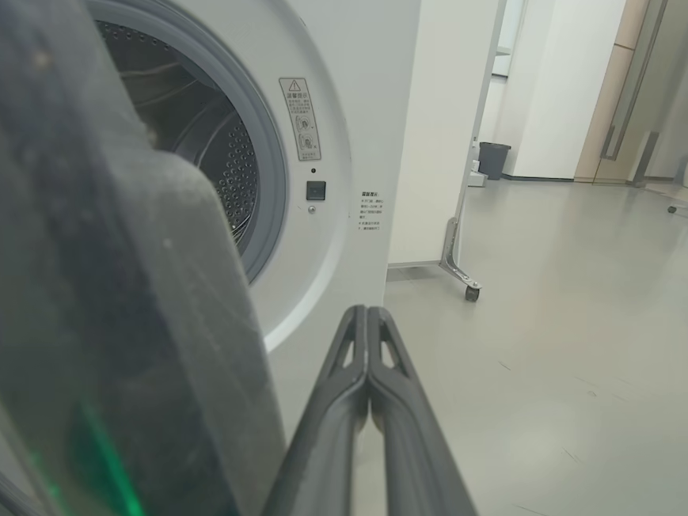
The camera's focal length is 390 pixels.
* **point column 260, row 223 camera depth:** 17 in
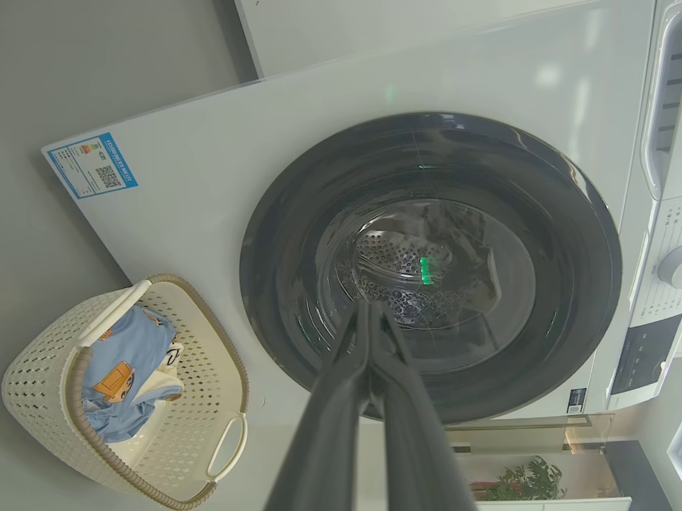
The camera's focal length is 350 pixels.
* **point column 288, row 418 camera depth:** 26 in
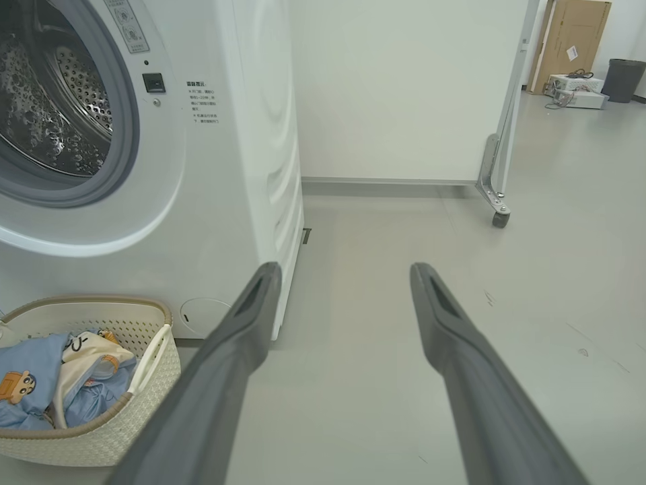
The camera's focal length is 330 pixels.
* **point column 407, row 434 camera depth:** 19 in
